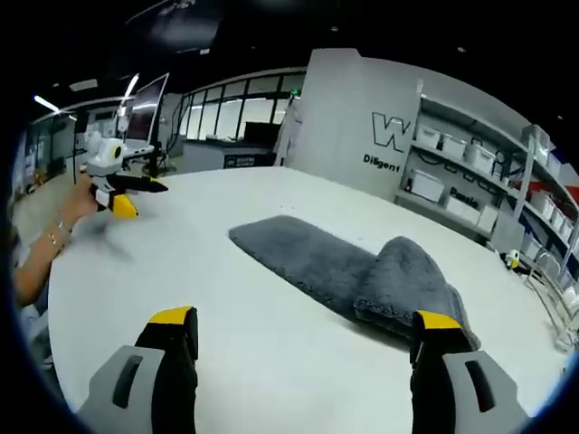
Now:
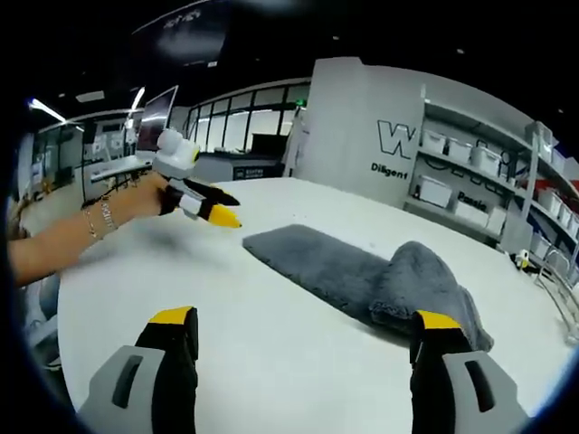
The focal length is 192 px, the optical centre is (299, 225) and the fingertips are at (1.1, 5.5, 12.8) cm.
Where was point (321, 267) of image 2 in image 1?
[308, 260]
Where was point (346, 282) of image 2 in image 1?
[333, 277]
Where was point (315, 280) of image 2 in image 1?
[300, 274]
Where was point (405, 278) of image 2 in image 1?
[392, 275]
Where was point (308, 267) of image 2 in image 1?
[293, 260]
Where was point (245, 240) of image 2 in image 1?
[231, 231]
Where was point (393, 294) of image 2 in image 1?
[378, 291]
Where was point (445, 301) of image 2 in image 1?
[433, 300]
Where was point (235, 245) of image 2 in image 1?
[221, 236]
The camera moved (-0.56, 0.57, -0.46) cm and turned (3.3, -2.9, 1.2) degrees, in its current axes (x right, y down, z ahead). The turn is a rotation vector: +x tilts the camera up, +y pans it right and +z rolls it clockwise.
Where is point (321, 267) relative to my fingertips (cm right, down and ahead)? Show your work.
In image 1: (308, 260)
Lens distortion: small
Corrected for the turn = (308, 260) rotated by (-3.3, 2.9, -1.2) degrees = (319, 271)
Shift in y = 271 − 267 = 4 px, too small to triangulate
Depth by eye ≈ 30.5 cm
Right of the camera ≈ 3.6 cm
Down from the camera ≈ 6.9 cm
From the fingertips = (right, down, depth) − fingertips = (3.6, 6.9, 30.5) − (1.1, 5.5, 12.8) = (2.5, 1.4, 17.7) cm
Between the fingers? no
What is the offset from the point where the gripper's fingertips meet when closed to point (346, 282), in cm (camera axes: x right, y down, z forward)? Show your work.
In image 1: (333, 277)
Lens distortion: small
Corrected for the turn = (333, 277) rotated by (-3.3, 2.9, -1.2) degrees = (345, 289)
Shift in y = 289 − 282 = 7 px, too small to triangulate
Depth by eye ≈ 27.3 cm
Right of the camera ≈ 7.1 cm
Down from the camera ≈ 8.6 cm
From the fingertips = (right, down, depth) − fingertips = (7.1, 8.6, 27.3) − (1.1, 5.5, 12.8) = (6.0, 3.1, 14.5) cm
Between the fingers? no
